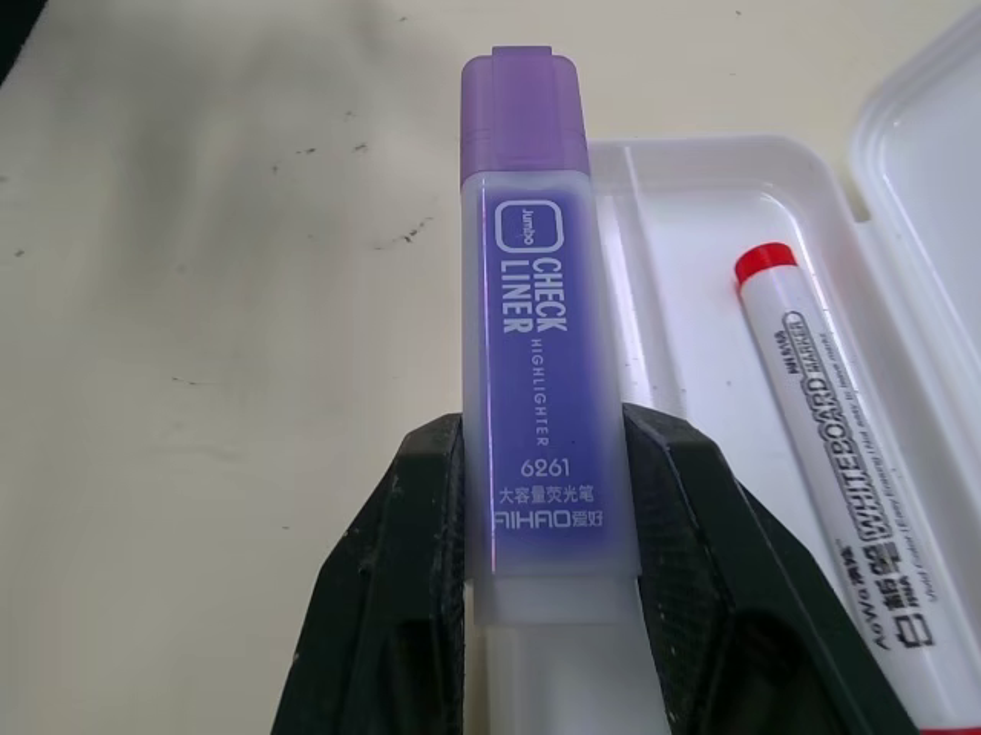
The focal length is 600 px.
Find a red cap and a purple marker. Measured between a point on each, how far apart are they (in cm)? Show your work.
Red cap: pixel (765, 264), depth: about 15.1 cm
Purple marker: pixel (537, 351), depth: about 9.2 cm
Difference in the image plane: about 6.8 cm
Depth difference = 15.1 - 9.2 = 5.9 cm
Total distance = sqrt(difference in the image plane^2 + depth difference^2) = sqrt(6.8^2 + 5.9^2) = 9.0 cm
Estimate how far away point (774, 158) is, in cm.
17.7
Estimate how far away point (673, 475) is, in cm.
7.3
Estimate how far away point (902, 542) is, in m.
0.12
